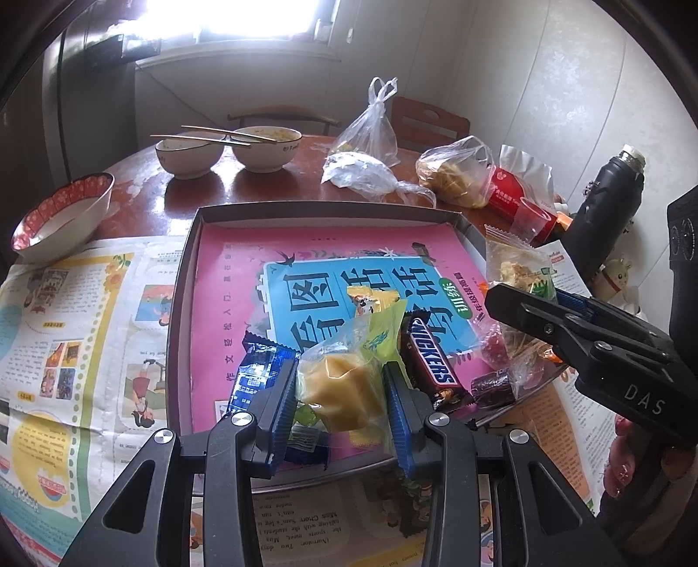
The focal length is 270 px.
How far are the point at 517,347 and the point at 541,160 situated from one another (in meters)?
1.026

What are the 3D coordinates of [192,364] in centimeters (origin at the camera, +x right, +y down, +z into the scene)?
(-9.5, 4.1, 14.7)

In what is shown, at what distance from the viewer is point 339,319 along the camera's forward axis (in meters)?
0.198

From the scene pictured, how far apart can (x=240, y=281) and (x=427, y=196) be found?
0.844ft

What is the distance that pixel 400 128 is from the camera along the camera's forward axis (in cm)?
97.0

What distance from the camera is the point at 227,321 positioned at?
0.176 metres

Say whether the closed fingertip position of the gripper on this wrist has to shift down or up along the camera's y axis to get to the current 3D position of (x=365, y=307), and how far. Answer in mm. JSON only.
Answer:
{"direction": "up", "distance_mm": 29}

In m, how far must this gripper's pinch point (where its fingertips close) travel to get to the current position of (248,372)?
0.051

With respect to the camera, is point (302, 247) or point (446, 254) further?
point (446, 254)

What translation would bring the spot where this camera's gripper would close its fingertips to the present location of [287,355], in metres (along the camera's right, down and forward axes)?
(-0.031, -0.004, 0.014)

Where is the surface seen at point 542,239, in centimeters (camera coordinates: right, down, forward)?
(38.6, -11.5, 41.0)

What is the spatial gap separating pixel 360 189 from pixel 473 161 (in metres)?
0.229

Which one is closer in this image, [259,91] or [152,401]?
[152,401]

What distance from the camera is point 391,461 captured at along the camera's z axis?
0.366 feet

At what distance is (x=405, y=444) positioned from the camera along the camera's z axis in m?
0.073

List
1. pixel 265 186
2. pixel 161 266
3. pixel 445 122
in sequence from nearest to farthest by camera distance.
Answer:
pixel 161 266, pixel 265 186, pixel 445 122

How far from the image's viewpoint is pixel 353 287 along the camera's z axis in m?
0.206

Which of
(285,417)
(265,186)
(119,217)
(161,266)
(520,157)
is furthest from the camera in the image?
(520,157)

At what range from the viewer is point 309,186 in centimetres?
36.7

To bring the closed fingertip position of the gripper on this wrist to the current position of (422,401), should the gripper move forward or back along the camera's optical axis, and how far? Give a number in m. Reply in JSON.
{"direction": "back", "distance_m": 0.042}

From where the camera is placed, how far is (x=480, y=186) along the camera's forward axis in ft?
1.326

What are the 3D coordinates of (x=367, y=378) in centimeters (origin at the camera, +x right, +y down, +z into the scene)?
(0.9, 3.0, 9.8)

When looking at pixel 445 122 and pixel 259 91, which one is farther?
pixel 445 122

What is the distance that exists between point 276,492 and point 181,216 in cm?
29.7

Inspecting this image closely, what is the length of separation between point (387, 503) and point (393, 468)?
24 mm

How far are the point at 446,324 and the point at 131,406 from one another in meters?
0.248

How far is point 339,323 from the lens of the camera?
196 millimetres
